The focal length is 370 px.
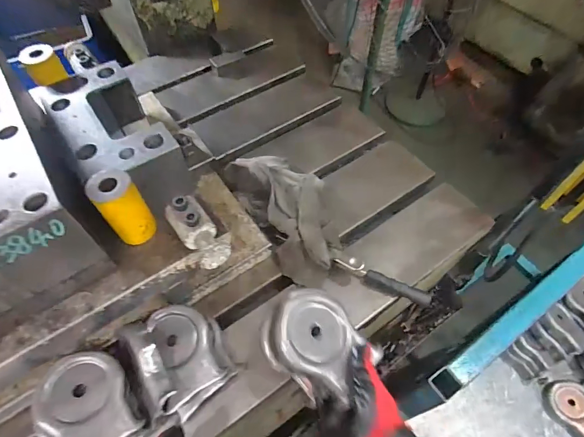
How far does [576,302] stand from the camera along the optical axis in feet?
3.09

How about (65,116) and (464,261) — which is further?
(464,261)

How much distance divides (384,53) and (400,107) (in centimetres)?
36.3

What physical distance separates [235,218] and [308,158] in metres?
0.21

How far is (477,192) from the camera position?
2.40 m

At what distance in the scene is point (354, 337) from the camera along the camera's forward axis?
0.46m

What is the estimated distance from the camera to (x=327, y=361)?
0.44 meters

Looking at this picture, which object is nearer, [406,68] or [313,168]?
[313,168]

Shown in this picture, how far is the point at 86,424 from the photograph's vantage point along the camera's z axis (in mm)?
430

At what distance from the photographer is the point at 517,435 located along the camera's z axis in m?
0.88

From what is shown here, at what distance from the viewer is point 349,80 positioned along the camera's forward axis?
7.672 feet

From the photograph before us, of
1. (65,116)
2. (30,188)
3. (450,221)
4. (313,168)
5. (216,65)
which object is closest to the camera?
(30,188)

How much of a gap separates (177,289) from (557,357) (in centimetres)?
92.6

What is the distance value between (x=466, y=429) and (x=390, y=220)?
608 mm

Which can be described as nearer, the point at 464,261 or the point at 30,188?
the point at 30,188

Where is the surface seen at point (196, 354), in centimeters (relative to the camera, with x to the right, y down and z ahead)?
(-12.5, 17.9, 48.6)

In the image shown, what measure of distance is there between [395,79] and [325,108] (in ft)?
6.17

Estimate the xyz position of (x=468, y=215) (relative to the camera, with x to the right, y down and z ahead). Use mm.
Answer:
(320, -5, 670)

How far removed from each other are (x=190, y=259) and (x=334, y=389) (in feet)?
0.79

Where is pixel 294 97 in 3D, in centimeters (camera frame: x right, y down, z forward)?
(0.5, -26.7, 81.6)

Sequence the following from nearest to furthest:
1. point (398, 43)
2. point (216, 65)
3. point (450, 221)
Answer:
point (450, 221) < point (216, 65) < point (398, 43)

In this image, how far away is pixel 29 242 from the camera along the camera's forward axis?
369 millimetres

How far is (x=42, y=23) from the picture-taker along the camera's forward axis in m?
1.23
